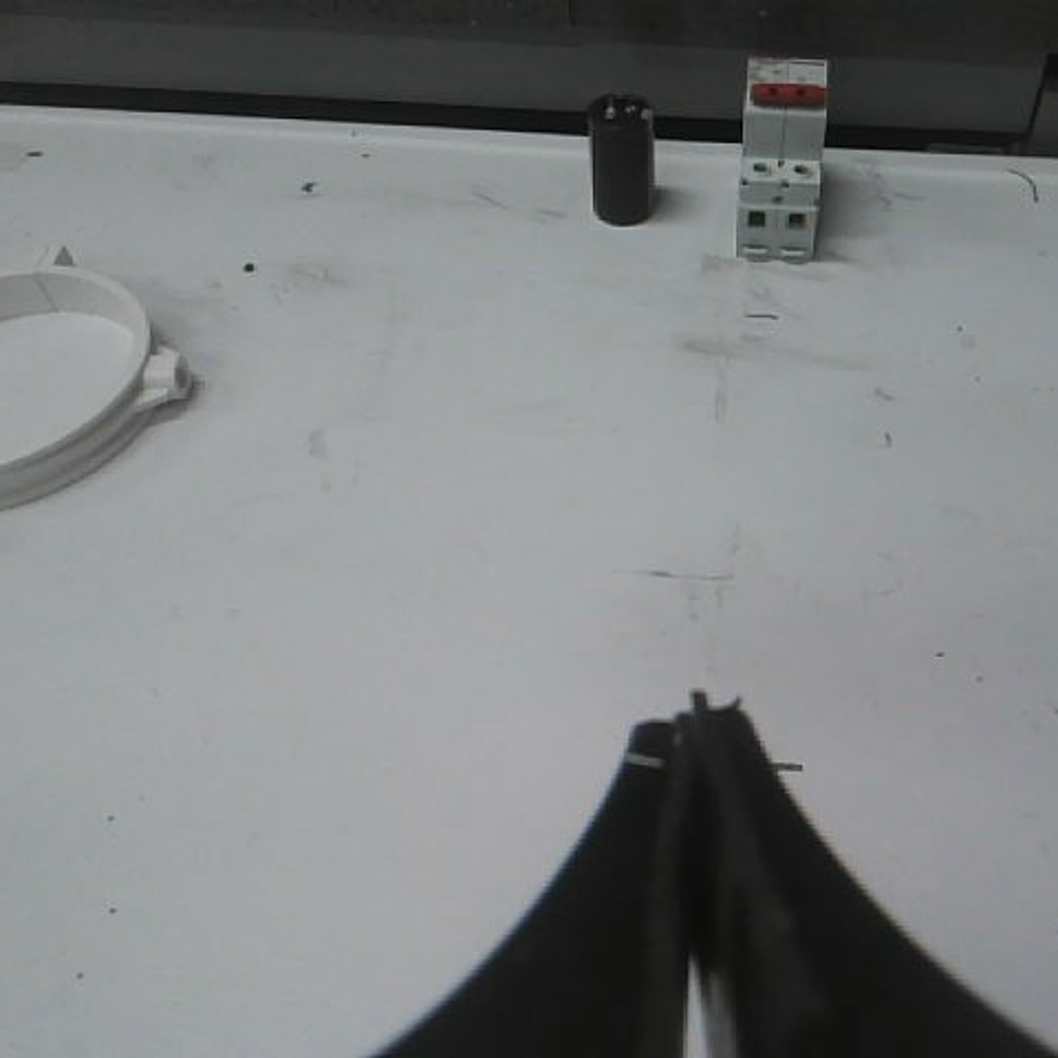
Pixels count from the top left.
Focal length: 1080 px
**How long is it, the breaker near 787,89? I need it in centimeters. Leave out the unit.**
8

**The breaker near 787,89 width? I need it in centimeters. Leave out the unit.**
3

